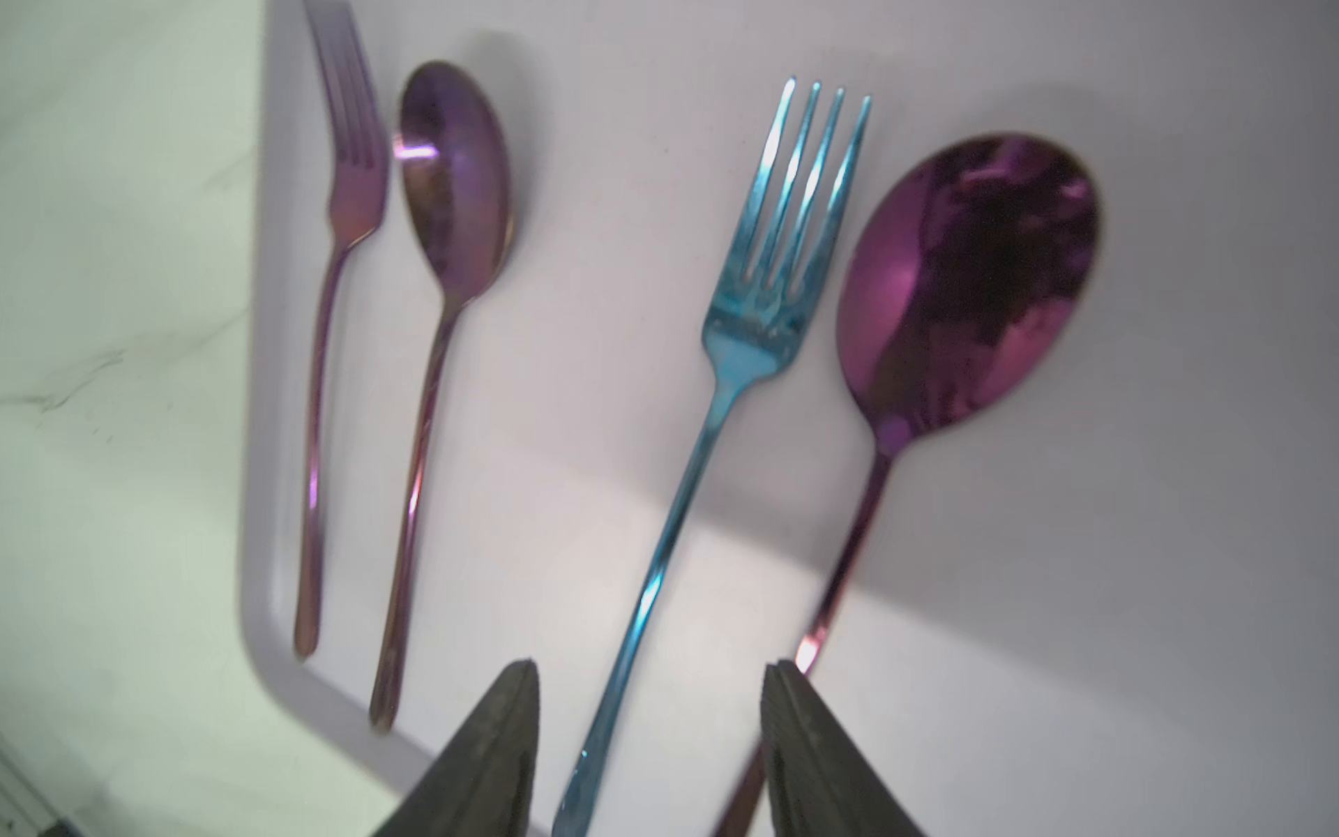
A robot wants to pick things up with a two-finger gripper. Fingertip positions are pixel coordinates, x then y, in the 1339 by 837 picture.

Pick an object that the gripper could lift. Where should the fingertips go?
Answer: [[393, 190], [566, 245]]

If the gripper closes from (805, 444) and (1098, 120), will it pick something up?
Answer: Yes

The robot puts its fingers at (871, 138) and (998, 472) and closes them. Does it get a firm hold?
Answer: Yes

